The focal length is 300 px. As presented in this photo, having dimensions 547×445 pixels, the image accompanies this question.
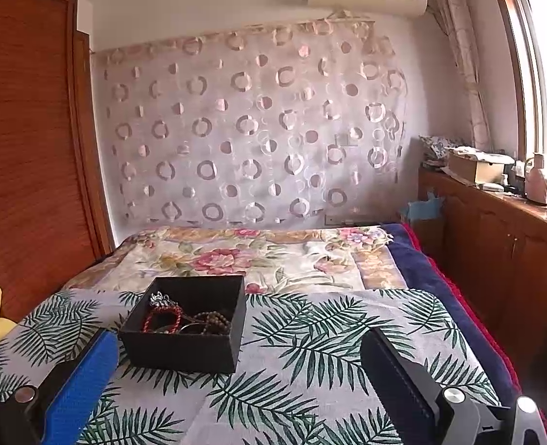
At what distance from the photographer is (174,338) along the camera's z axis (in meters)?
0.277

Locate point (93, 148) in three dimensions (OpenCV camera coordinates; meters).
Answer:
(-1.387, -0.614, 1.998)

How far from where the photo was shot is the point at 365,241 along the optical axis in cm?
136.5

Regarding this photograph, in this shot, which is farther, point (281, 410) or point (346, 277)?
point (346, 277)

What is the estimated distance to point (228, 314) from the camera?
0.383 metres

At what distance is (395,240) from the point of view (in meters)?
1.347

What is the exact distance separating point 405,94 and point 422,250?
3.723ft

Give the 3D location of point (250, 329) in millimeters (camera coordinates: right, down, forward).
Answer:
(-28, 137, 370)

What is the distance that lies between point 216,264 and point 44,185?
2.689 feet

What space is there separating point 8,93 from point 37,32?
0.351 metres

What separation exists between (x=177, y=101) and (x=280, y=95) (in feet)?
2.467

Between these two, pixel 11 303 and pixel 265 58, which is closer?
pixel 11 303

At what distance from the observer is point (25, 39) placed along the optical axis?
2.351 ft

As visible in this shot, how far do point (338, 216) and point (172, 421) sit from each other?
2.095 meters

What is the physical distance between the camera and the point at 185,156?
212.8cm

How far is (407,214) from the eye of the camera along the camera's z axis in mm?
1743

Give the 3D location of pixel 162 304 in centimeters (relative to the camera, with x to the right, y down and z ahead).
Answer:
(-14.9, 11.0, 37.4)

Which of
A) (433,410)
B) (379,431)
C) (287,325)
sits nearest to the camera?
(433,410)

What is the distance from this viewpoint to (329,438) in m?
0.209

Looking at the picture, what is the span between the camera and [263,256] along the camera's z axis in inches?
51.30

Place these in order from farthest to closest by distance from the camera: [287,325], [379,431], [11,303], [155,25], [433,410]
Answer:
[155,25]
[11,303]
[287,325]
[379,431]
[433,410]

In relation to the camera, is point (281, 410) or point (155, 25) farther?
point (155, 25)

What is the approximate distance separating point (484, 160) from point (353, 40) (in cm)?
121.8
